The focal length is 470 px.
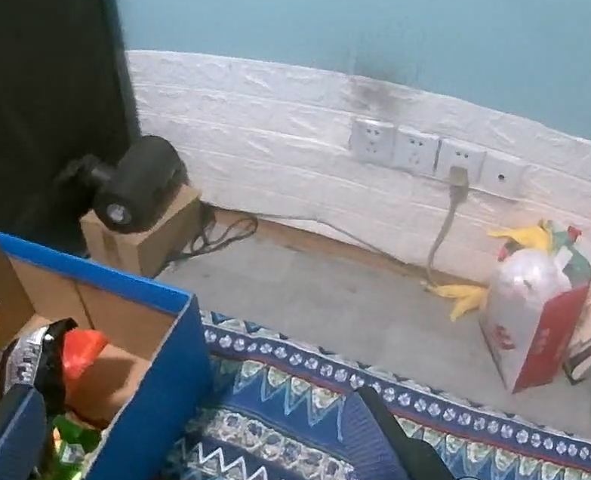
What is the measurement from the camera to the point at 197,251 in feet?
3.451

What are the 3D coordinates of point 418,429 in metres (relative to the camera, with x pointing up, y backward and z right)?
(-0.152, -0.357, 0.108)

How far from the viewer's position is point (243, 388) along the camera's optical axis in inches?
14.44

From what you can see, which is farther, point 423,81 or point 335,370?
point 423,81

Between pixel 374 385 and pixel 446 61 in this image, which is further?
pixel 446 61

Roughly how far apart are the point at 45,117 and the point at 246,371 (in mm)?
672

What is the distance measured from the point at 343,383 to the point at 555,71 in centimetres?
63.5

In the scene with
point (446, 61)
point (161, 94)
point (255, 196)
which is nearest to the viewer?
point (446, 61)

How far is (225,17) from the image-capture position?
813mm

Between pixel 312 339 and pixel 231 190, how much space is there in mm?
398

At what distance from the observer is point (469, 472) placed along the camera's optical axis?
33.6cm

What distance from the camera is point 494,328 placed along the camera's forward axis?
2.565ft

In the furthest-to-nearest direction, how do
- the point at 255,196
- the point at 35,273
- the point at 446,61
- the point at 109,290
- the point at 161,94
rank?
the point at 255,196 > the point at 161,94 > the point at 446,61 > the point at 35,273 > the point at 109,290

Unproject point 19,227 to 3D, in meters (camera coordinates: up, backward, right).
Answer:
(0.031, -0.792, -0.532)

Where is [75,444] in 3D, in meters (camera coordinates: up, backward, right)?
(-0.123, -0.236, -0.128)

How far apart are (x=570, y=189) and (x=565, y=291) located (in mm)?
214

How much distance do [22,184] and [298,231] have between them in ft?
2.000

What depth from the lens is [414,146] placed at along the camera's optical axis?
84.8 cm

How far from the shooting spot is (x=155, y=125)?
1026mm

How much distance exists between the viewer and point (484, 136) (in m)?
0.781

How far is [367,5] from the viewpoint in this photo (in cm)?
71.7

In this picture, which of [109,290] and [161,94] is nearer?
[109,290]

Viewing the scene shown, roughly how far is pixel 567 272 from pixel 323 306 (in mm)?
496
